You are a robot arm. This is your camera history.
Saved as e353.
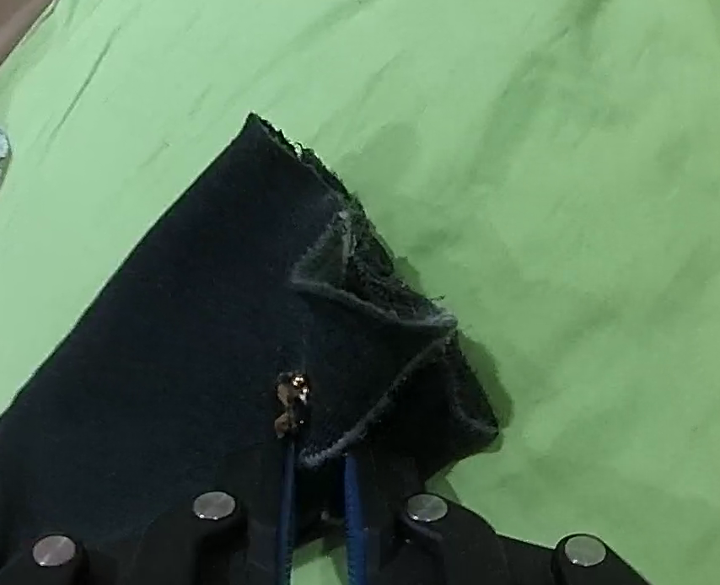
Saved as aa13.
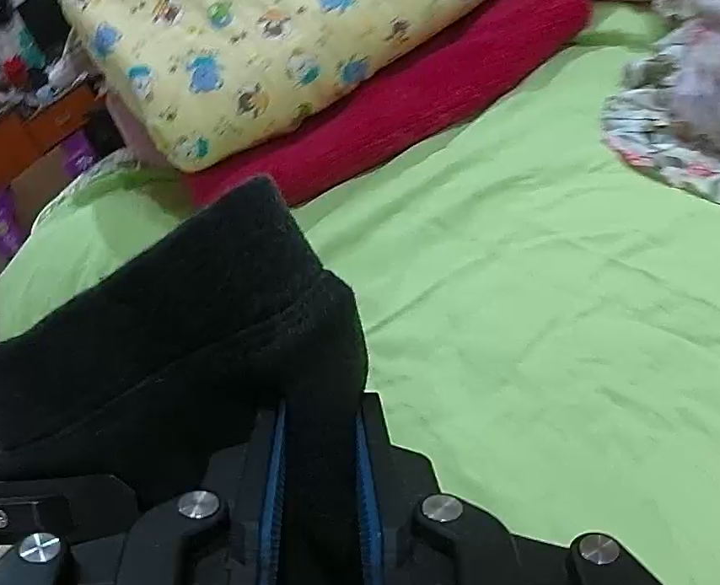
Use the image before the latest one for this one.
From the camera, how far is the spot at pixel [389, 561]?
73 millimeters.
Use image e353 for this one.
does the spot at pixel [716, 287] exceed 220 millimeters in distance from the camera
No.
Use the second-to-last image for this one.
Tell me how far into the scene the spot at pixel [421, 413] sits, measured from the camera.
110 millimeters.
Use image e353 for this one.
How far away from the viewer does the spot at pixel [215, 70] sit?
267 millimeters.
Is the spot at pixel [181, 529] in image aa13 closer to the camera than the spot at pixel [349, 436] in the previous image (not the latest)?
Yes.
